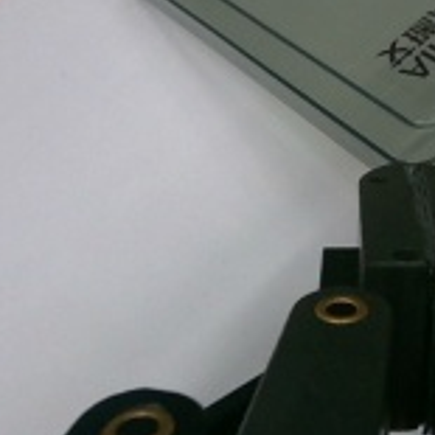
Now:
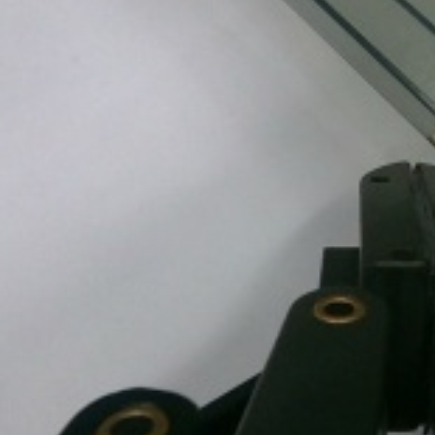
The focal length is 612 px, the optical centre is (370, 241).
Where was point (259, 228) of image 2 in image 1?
[199, 182]
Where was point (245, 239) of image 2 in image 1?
[189, 191]
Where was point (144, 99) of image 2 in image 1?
[115, 100]
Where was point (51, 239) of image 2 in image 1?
[47, 201]
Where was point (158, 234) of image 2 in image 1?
[126, 191]
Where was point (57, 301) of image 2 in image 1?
[52, 242]
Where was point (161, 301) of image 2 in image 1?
[128, 236]
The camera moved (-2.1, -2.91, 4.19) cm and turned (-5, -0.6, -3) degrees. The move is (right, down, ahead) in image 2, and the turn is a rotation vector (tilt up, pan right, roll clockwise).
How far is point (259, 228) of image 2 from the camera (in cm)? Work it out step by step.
In image 1: (199, 182)
Lens distortion: small
Corrected for the turn = (199, 182) rotated by (5, 0.6, 3) degrees = (208, 119)
Parallax in y = 119 - 228 = -109 px
Pixels from centre = 119 - 241 = -122 px
Depth = (focal length * move down - pixels from centre * move ahead) / parallax = (612 * (-2.91) - (-122) * 4.19) / (-109) = (-1780.92 - (-511.18)) / (-109) = -1269.74 / (-109) = 11.6 cm
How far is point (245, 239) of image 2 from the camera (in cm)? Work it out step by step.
In image 1: (189, 191)
Lens distortion: small
Corrected for the turn = (189, 191) rotated by (5, 0.6, 3) degrees = (198, 128)
Parallax in y = 128 - 239 = -111 px
Pixels from centre = 128 - 241 = -113 px
Depth = (focal length * move down - pixels from centre * move ahead) / parallax = (612 * (-2.91) - (-113) * 4.19) / (-111) = (-1780.92 - (-473.47)) / (-111) = -1307.45 / (-111) = 11.8 cm
